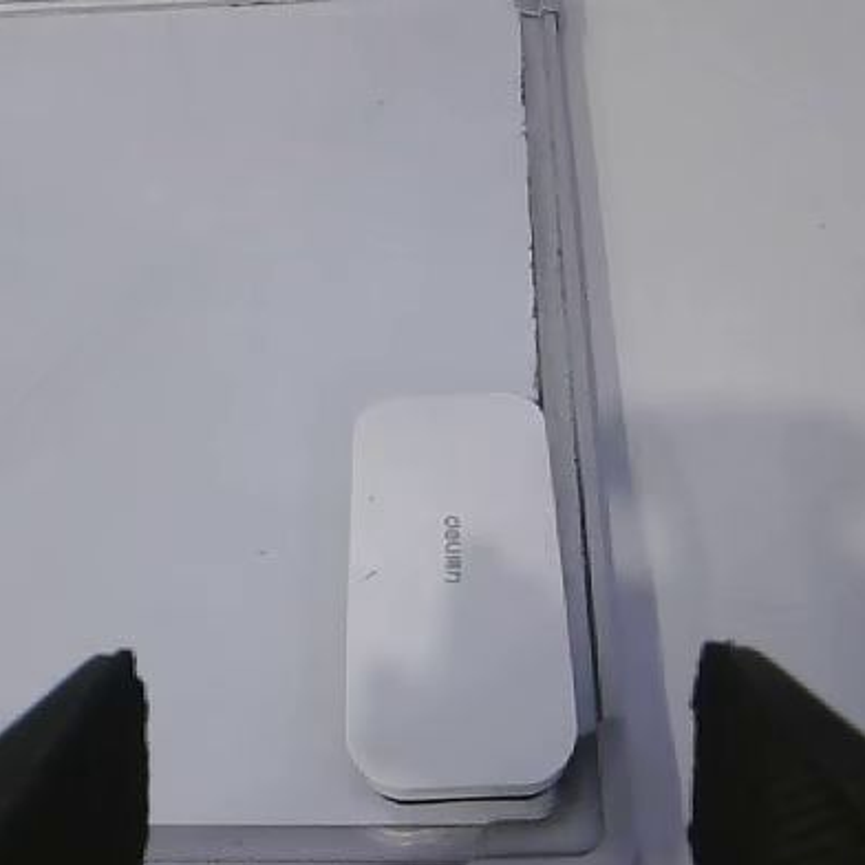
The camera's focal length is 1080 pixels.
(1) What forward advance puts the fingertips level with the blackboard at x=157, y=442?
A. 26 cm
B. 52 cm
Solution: A.
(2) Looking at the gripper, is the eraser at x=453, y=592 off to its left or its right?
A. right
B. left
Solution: A.
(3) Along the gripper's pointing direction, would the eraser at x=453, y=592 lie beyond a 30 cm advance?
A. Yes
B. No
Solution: B.
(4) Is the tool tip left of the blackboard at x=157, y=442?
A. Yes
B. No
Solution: B.
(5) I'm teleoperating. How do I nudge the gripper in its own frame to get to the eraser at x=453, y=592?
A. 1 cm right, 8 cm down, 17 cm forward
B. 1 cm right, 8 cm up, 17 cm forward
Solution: A.
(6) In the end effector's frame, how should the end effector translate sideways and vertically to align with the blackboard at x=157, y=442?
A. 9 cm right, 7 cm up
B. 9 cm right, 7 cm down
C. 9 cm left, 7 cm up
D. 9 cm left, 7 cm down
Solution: D.
